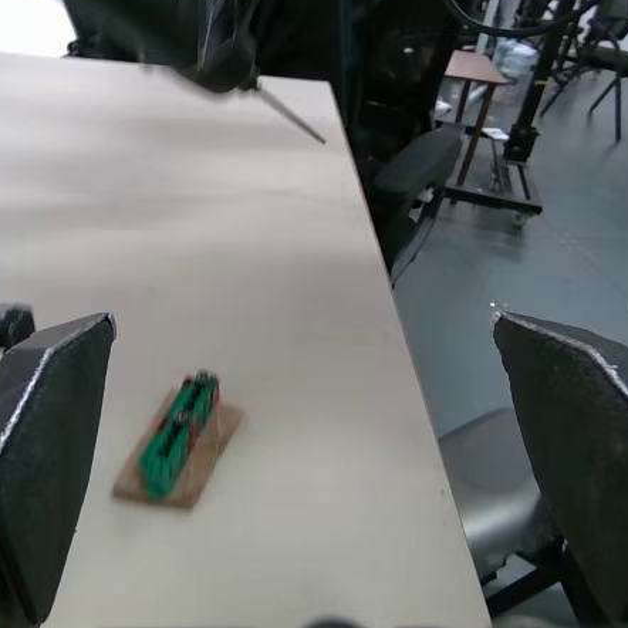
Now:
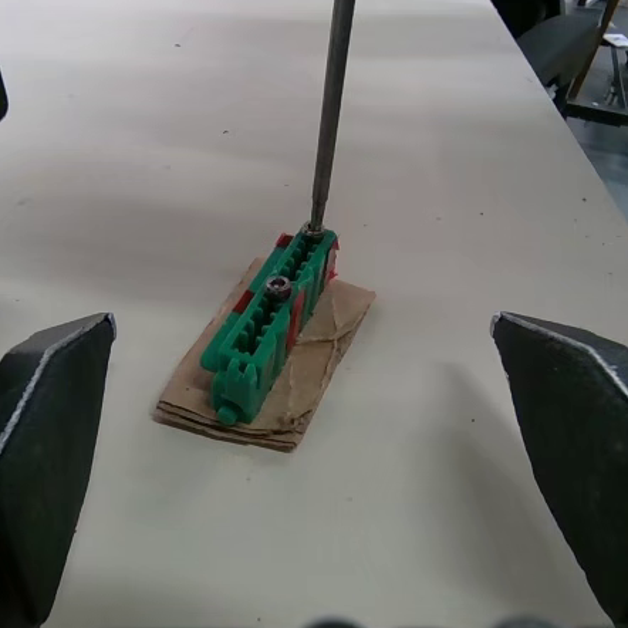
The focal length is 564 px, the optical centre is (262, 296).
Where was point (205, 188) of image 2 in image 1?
[136, 338]
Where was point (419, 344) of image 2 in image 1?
[268, 442]
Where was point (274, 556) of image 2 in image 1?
[181, 567]
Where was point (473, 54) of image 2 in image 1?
[331, 212]
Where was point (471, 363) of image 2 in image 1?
[297, 452]
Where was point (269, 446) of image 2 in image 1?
[178, 509]
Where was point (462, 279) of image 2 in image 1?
[299, 397]
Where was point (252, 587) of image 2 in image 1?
[168, 584]
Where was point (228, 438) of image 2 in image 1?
[155, 506]
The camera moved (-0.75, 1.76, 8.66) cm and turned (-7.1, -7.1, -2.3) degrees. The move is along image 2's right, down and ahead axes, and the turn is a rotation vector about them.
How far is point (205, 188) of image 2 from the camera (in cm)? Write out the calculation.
Match in image 1: (136, 338)
Lens distortion: small
Corrected for the turn = (136, 338) rotated by (7.1, 7.1, 2.3) degrees = (208, 264)
Parallax in y = 264 − 188 = 76 px
Pixels from centre = 264 − 296 = -32 px
Depth = (focal length × move down − pixels from centre × move ahead) ÷ parallax = (564 × 1.76 − (-32) × 8.66) ÷ 76 = (992.64 − (-277.12)) ÷ 76 = 1269.76 ÷ 76 = 16.7 cm
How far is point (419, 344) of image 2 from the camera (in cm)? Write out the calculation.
Match in image 1: (268, 442)
Lens distortion: small
Corrected for the turn = (268, 442) rotated by (7.1, 7.1, 2.3) degrees = (333, 372)
Parallax in x = 333 − 419 = -86 px
Pixels from centre = 333 − 262 = 71 px
Depth = (focal length × move right − pixels from centre × move ahead) ÷ parallax = (564 × (-0.75) − 71 × 8.66) ÷ (-86) = (-423 − 614.86) ÷ (-86) = -1037.86 ÷ (-86) = 12.1 cm
